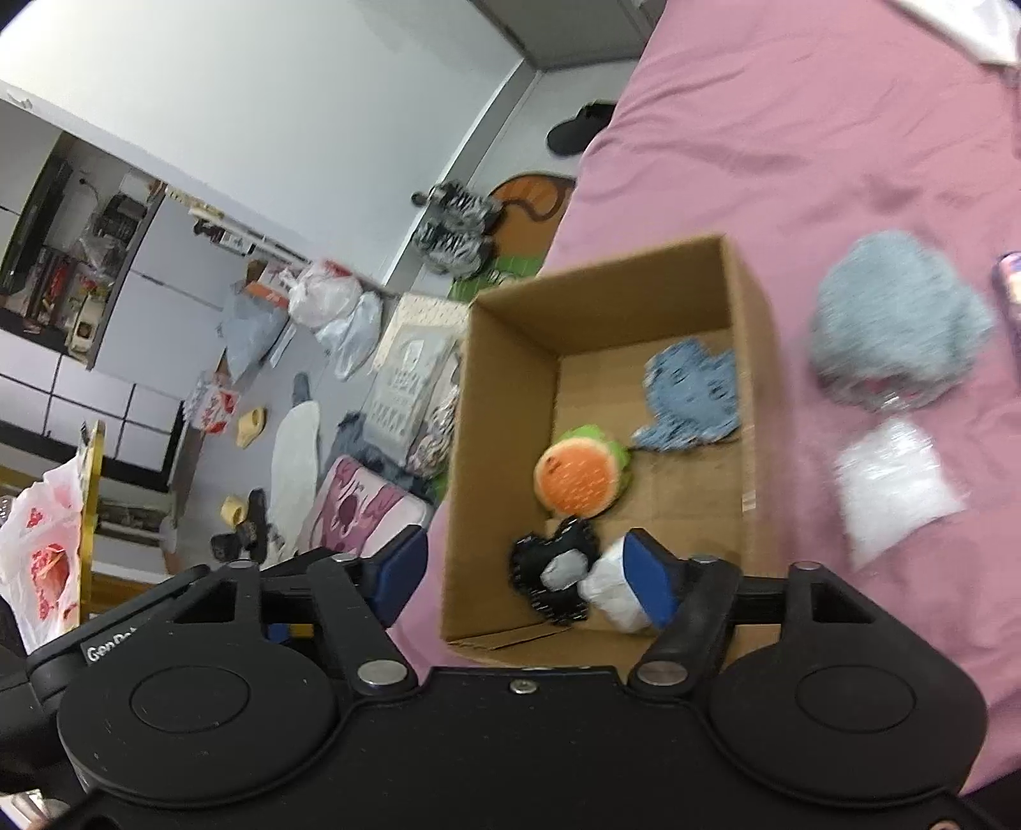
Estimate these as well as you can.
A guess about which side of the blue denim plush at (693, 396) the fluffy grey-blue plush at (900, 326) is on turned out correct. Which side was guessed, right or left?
right
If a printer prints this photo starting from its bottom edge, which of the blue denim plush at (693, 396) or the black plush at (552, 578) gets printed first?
the black plush
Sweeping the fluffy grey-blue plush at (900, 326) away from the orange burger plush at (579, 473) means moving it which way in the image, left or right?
right
